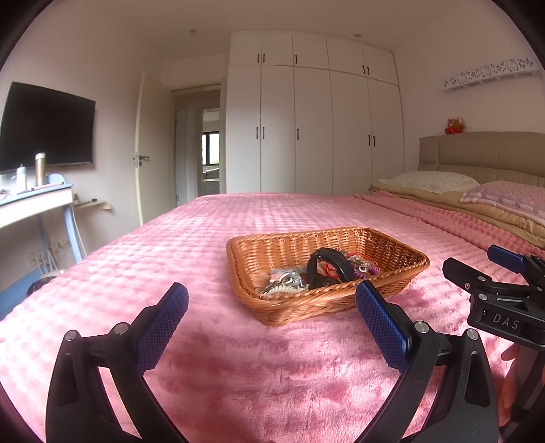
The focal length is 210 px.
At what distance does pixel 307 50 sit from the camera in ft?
5.759

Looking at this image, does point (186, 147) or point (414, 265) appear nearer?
point (414, 265)

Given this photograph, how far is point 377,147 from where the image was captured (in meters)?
2.080

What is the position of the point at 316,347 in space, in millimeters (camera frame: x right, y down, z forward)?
(47, 128, 189)

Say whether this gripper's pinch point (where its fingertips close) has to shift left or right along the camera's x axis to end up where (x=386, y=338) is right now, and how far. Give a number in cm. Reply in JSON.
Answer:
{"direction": "right", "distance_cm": 4.8}

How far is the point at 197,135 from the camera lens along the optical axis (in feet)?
11.916

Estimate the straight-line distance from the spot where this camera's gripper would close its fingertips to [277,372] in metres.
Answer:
0.105

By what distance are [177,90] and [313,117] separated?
199.6 cm

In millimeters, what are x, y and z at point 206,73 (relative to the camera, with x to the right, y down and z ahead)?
(-898, -2094, 2219)

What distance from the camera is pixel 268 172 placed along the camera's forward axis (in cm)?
212.4

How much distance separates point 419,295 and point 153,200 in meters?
2.638

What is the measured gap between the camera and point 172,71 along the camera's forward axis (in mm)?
2157

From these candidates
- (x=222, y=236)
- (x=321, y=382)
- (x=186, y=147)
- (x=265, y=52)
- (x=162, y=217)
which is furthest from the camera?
(x=186, y=147)

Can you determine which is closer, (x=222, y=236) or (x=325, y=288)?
(x=325, y=288)

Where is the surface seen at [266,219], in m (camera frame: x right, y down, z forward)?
(-0.020, -0.019, 0.719)

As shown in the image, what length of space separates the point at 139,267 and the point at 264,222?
1.386ft

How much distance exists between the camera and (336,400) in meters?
0.123

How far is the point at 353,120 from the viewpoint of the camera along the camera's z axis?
6.555ft

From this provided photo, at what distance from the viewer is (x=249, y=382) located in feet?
0.481

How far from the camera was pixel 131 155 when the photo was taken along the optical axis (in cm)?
175.6

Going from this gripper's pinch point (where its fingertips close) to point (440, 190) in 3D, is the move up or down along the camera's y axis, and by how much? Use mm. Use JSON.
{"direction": "up", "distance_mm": 225}

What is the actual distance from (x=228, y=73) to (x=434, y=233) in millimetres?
2339

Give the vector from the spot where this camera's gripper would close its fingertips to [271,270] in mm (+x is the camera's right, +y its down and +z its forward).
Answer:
(-2, 42, 227)

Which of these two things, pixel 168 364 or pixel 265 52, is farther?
pixel 265 52

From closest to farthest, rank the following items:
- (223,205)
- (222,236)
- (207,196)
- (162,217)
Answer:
(222,236) → (162,217) → (223,205) → (207,196)

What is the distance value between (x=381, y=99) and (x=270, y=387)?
108.30 inches

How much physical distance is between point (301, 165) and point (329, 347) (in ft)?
6.851
